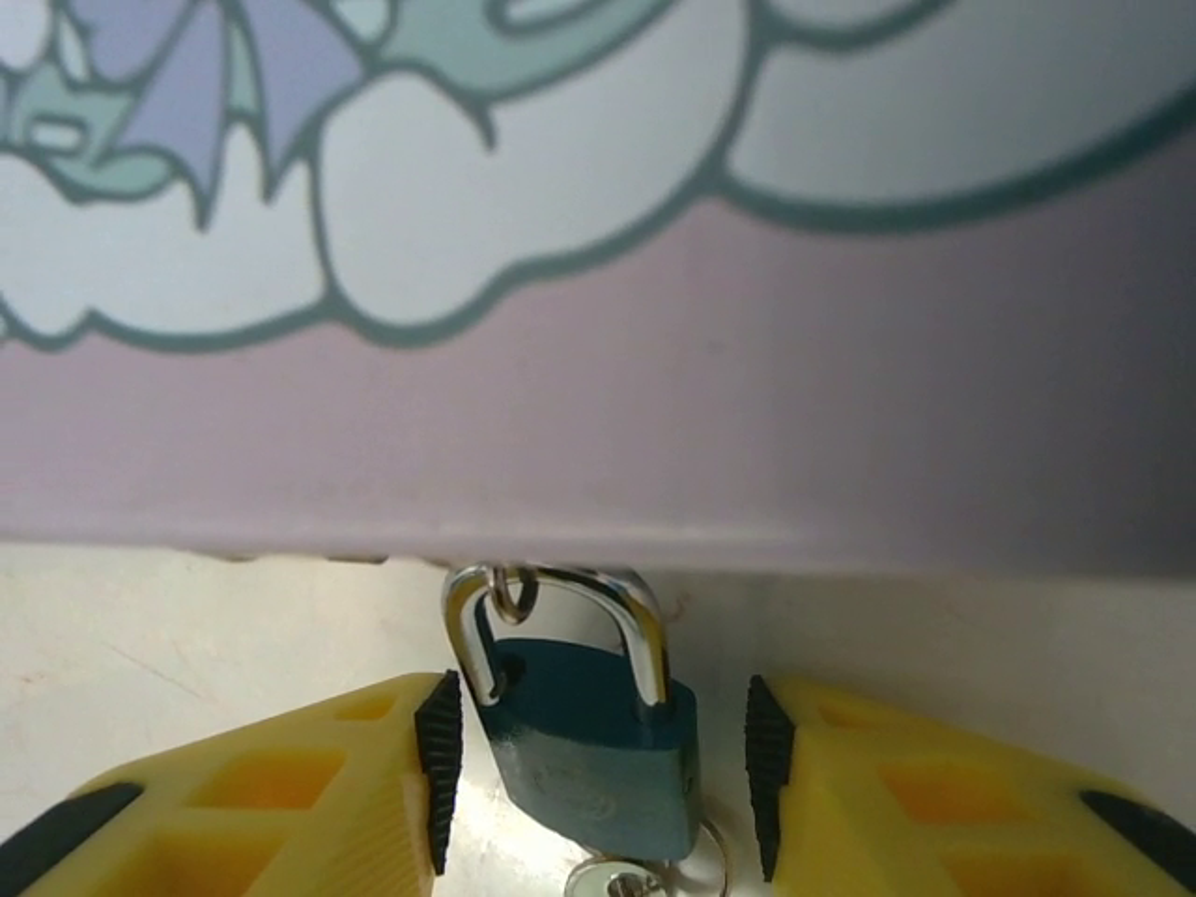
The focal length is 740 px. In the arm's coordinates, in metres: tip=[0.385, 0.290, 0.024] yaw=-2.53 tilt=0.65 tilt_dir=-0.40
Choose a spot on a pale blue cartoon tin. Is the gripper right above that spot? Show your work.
Pale blue cartoon tin: at (598, 283)
Going straight down, the gripper lands at: (604, 710)
Offset right in the picture ≈ 0.020 m
Offset up in the picture ≈ 0.039 m
Picture right, in the arm's axes = (cos(yaw), sin(yaw)) = (cos(-2.53), sin(-2.53)) = (-0.819, -0.574)
Picture up, in the arm's axes = (-sin(yaw), cos(yaw)) = (0.574, -0.819)
Move = offset right × picture right + offset up × picture up = 0.020 × (-0.819, -0.574) + 0.039 × (0.574, -0.819) = (0.006, -0.043) m
Goal = tip + move = (0.385, 0.290) + (0.006, -0.043) = (0.391, 0.247) m
Length of the move = √(0.006² + (-0.043)²) = 0.043 m
Lined up (within 0.02 m)? 0.043 ≥ 0.02, so no
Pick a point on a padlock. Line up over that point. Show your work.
Padlock: at (591, 739)
Going straight down, the gripper lands at: (604, 710)
Offset right in the picture ≈ 0.006 m
Offset up in the picture ≈ 0.004 m
Picture right, in the arm's axes = (cos(yaw), sin(yaw)) = (cos(-2.53), sin(-2.53)) = (-0.819, -0.574)
Picture up, in the arm's axes = (-sin(yaw), cos(yaw)) = (0.574, -0.819)
Move = offset right × picture right + offset up × picture up = 0.006 × (-0.819, -0.574) + 0.004 × (0.574, -0.819) = (-0.003, -0.007) m
Goal = tip + move = (0.385, 0.290) + (-0.003, -0.007) = (0.382, 0.283) m
Length of the move = √((-0.003)² + (-0.007)²) = 0.008 m
Lined up before moving (within 0.02 m)? 0.008 < 0.02, so yes
